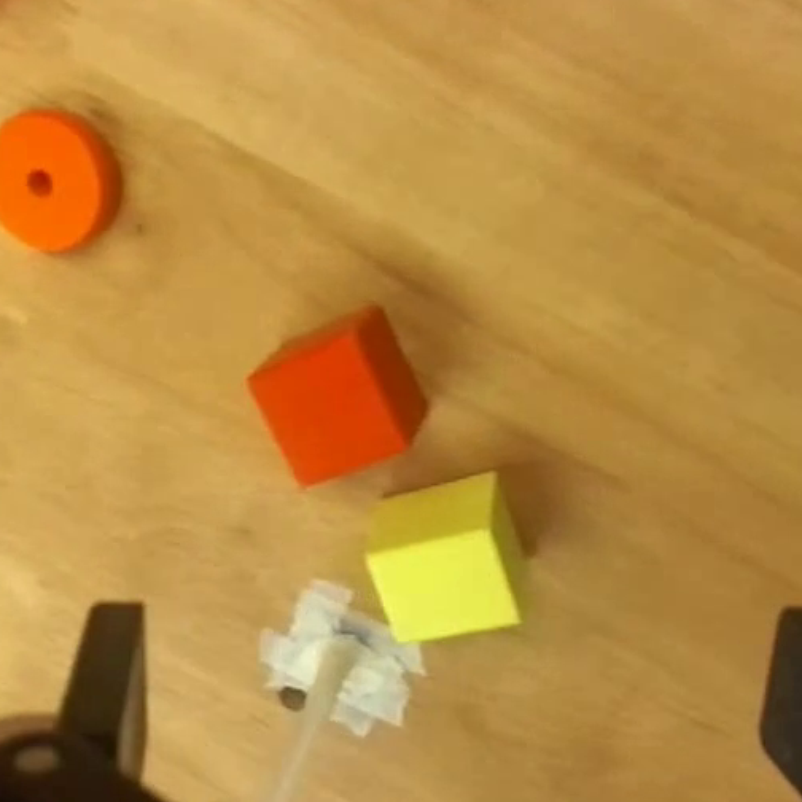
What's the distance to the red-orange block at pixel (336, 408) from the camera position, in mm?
Estimated at 289 millimeters.
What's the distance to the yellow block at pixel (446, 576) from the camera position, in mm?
Estimated at 299 millimeters.
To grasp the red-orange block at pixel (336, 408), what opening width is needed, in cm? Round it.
4 centimeters or so.
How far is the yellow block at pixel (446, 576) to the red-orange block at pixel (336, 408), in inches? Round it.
I'd say 2 inches.
